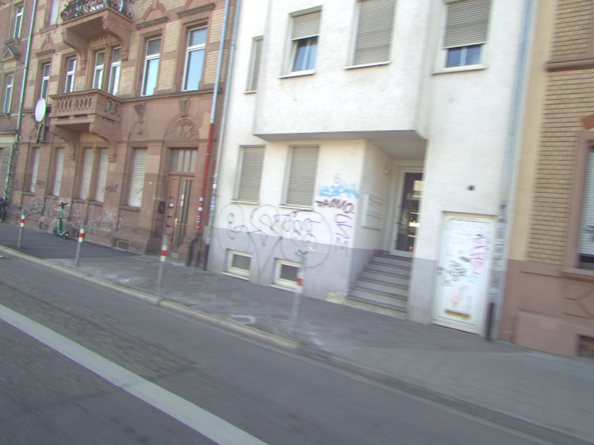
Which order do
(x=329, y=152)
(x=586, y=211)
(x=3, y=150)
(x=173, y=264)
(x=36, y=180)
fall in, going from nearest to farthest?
(x=586, y=211)
(x=329, y=152)
(x=173, y=264)
(x=36, y=180)
(x=3, y=150)

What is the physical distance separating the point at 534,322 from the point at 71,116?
48.3 ft

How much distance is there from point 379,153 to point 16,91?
1836 centimetres

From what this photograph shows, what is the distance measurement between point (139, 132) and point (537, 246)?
11.6m

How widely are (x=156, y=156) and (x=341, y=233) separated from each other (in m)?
6.93

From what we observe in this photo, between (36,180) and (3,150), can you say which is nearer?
(36,180)

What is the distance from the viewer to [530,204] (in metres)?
5.95

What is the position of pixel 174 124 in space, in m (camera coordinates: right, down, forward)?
(-3.70, -2.86, 11.51)

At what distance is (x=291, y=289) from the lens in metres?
8.62

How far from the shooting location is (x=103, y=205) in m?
13.3

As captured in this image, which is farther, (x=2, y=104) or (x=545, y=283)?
(x=2, y=104)

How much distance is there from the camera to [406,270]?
7.97 meters

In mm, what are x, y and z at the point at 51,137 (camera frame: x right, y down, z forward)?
(-9998, -3345, 15828)

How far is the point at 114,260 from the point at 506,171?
963 centimetres

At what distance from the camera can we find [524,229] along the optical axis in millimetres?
5965

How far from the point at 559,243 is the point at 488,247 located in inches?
43.0

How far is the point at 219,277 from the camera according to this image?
31.2 ft

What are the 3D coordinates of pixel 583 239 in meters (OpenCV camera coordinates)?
(4.65, 0.26, 5.65)

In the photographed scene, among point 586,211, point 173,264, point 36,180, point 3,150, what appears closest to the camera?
point 586,211

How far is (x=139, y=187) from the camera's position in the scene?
41.6ft

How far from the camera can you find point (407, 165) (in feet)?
29.6

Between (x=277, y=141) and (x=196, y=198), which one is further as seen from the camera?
(x=196, y=198)

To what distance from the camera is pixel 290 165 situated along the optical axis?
9011 millimetres
